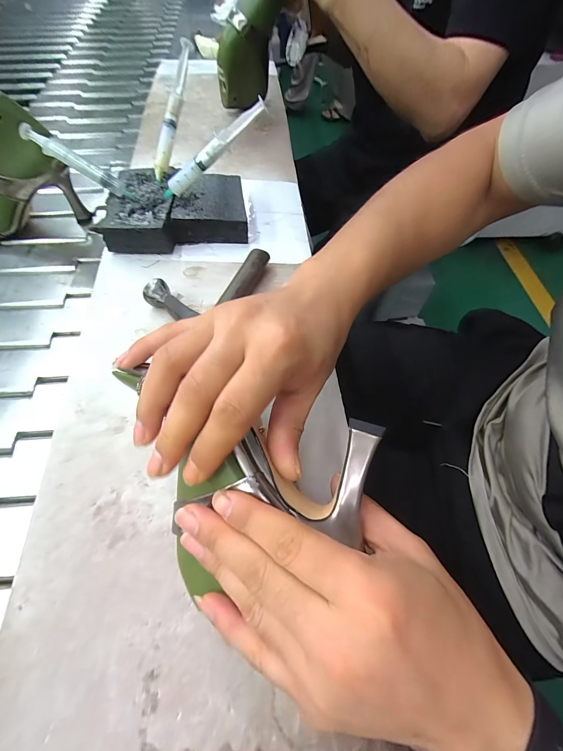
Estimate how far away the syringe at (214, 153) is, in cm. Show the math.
Opposite edges: (263, 100), (166, 197)
Actual span ≈ 14.9 cm
Apparent span = √((263 − 166)² + (197 − 100)²) = 137 px
Focal length ≈ 310 px
Distance = focal length × actual span / apparent span = 310 × 14.9 / 137 = 33.7 cm
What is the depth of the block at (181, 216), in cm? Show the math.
Opposite edges: (91, 228), (247, 228)
Actual span ≈ 19.5 cm
Apparent span = 247 − 91 = 156 px
Distance = focal length × actual span / apparent span = 310 × 19.5 / 156 = 38.8 cm
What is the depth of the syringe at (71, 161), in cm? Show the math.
Opposite edges: (18, 128), (139, 198)
Actual span ≈ 16.0 cm
Apparent span = √((139 − 18)² + (198 − 128)²) = 140 px
Distance = focal length × actual span / apparent span = 310 × 16.0 / 140 = 35.4 cm
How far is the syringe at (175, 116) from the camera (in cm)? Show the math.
Opposite edges: (188, 39), (158, 181)
Actual span ≈ 17.6 cm
Apparent span = √((188 − 158)² + (181 − 39)²) = 145 px
Distance = focal length × actual span / apparent span = 310 × 17.6 / 145 = 37.6 cm
